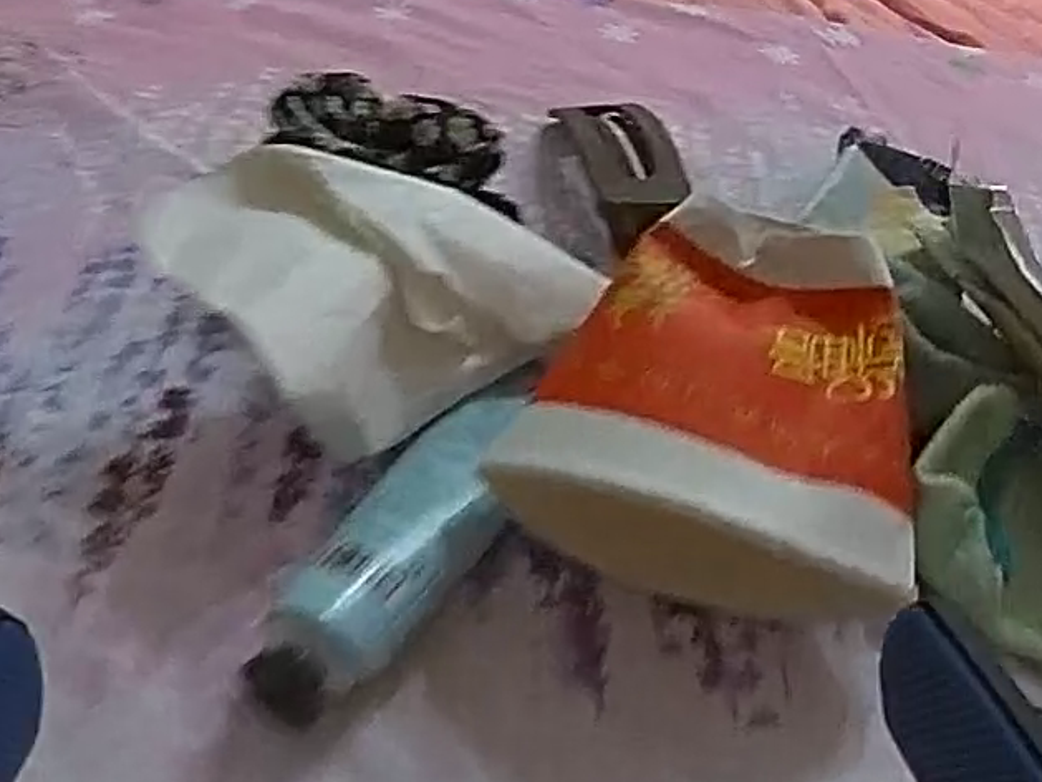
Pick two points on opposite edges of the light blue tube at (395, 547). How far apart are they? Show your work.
Actual span ≈ 2.6 cm
Edges: (353, 510), (445, 593)
Apparent span = √((445 - 353)² + (593 - 510)²) = 124 px
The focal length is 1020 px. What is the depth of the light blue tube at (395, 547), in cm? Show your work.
Distance = focal length · actual span / apparent span = 1020 · 2.6 / 124 = 21.4 cm
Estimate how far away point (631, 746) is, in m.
0.188
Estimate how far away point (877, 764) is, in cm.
18.4
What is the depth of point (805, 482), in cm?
19.3
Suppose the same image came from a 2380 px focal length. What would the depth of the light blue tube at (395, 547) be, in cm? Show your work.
Distance = focal length · actual span / apparent span = 2380 · 2.6 / 124 = 49.9 cm
